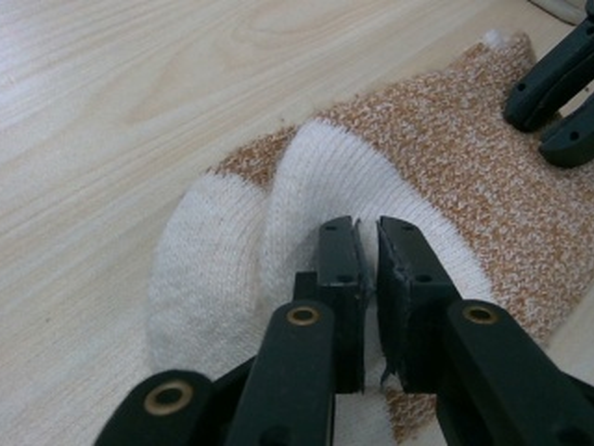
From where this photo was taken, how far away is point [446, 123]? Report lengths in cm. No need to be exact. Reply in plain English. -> Point [446, 123] is at a depth of 13 cm.
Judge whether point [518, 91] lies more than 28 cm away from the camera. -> no
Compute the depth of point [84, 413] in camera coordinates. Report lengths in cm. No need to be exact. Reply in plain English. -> Point [84, 413] is at a depth of 13 cm.
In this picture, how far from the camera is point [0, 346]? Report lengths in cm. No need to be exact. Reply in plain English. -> The camera is separated from point [0, 346] by 14 cm.
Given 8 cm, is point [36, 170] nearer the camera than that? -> no
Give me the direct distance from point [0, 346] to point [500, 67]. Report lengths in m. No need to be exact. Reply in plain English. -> Measured in 3D, the distance from point [0, 346] to point [500, 67] is 0.21 m.
